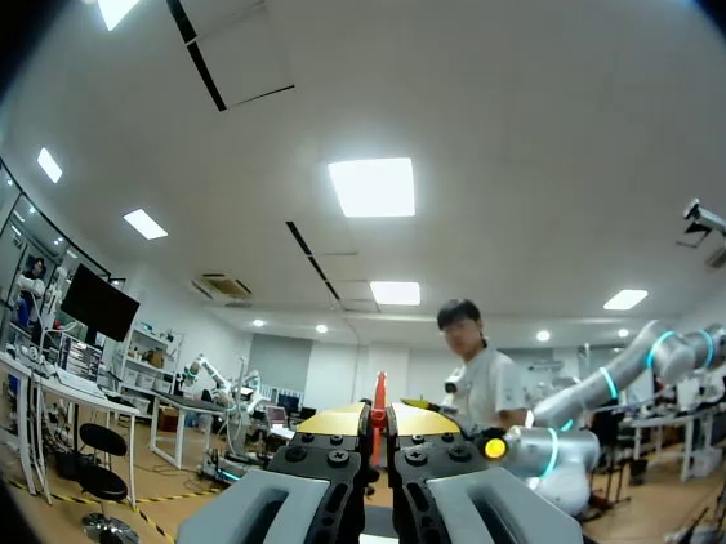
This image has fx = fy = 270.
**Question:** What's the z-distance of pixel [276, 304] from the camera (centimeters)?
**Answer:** 446.9cm.

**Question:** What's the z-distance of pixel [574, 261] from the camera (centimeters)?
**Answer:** 242.0cm.

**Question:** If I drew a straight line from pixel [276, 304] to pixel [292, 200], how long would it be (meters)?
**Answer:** 2.645m.

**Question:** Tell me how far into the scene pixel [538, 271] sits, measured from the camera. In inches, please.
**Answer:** 106.8in.

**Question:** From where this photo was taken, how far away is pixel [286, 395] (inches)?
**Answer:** 208.7in.

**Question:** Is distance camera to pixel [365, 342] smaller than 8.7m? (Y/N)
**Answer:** Y.

